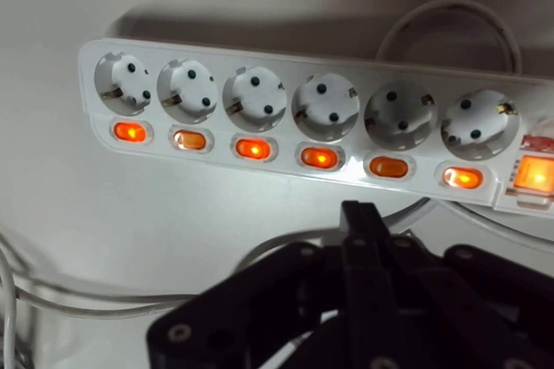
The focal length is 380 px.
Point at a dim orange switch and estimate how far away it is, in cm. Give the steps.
Pixel: (538, 172)
Endpoints: (536, 190), (542, 157)
Span in the image = √((542 − 536)² + (190 − 157)²) = 34 px
Real span ≈ 1.9 cm
Distance from the camera = focal length × real span ÷ span in the image = 380 × 1.9 ÷ 34 = 21.2 cm
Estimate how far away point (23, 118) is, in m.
0.30
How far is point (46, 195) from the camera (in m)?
0.32
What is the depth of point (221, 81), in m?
0.22
